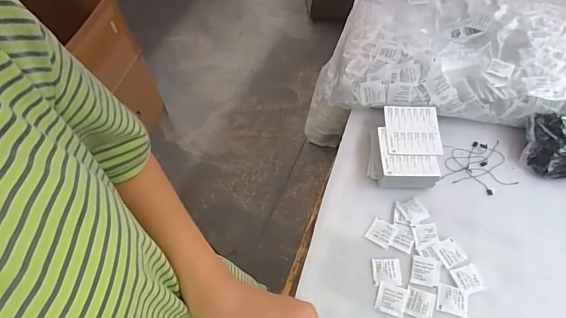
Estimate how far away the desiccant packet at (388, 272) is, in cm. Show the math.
Edge pixels: (371, 272), (401, 272)
Physical span: about 4.3 cm
Span in pixels = 401 - 371 = 30 px
Focal length: about 380 px
Depth = focal length * physical span / span in pixels = 380 * 4.3 / 30 = 54.5 cm
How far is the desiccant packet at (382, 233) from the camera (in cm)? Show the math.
Edge pixels: (369, 227), (393, 238)
Physical span: about 4.3 cm
Span in pixels = sqrt((393 - 369)^2 + (238 - 227)^2) = 26 px
Depth = focal length * physical span / span in pixels = 380 * 4.3 / 26 = 62.8 cm
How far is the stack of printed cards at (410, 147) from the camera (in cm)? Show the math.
Edge pixels: (405, 106), (405, 188)
Physical span: about 14.1 cm
Span in pixels = 188 - 106 = 82 px
Depth = focal length * physical span / span in pixels = 380 * 14.1 / 82 = 65.3 cm
